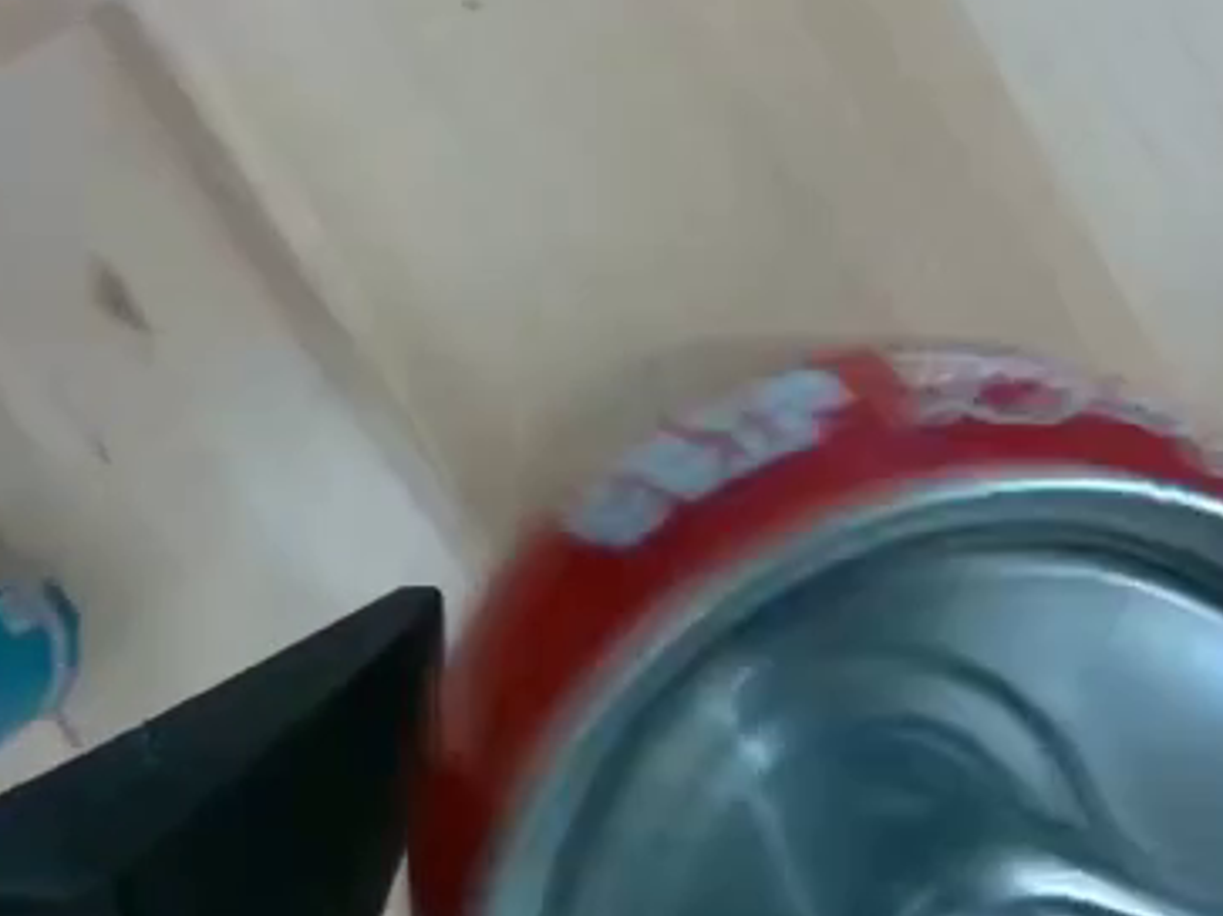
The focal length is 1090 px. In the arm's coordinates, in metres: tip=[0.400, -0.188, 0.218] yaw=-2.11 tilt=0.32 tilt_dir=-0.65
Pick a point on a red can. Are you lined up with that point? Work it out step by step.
Red can: pixel (951, 739)
Going straight down, the gripper lands at: (830, 646)
Offset right in the picture ≈ 0.003 m
Offset up in the picture ≈ 0.002 m
Picture right, in the arm's axes = (cos(yaw), sin(yaw)) = (cos(-2.11), sin(-2.11)) = (-0.513, -0.858)
Picture up, in the arm's axes = (-sin(yaw), cos(yaw)) = (0.858, -0.513)
Move = offset right * picture right + offset up * picture up = 0.003 * (-0.513, -0.858) + 0.002 * (0.858, -0.513) = (0.000, -0.004) m
Goal = tip + move = (0.400, -0.188) + (0.000, -0.004) = (0.400, -0.192) m
Distance to move = sqrt(0.000^2 + (-0.004)^2) = 0.004 m
Lined up (within 0.02 m)? 0.004 < 0.02, so yes
